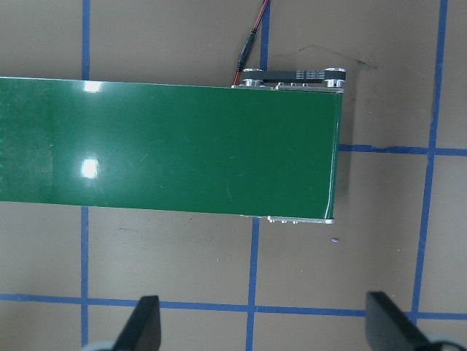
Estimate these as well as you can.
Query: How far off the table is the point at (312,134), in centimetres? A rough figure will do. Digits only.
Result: 7
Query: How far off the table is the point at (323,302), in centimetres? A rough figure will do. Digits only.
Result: 0
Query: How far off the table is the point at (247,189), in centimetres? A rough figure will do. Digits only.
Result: 7
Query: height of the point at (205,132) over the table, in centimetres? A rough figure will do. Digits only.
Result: 7
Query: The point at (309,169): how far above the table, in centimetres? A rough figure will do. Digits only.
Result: 7
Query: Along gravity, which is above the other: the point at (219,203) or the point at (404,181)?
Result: point at (219,203)
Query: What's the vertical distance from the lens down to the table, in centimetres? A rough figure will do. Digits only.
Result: 47
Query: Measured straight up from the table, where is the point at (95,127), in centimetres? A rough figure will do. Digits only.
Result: 7
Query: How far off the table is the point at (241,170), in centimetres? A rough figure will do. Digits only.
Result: 7
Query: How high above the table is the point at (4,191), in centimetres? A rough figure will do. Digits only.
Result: 7
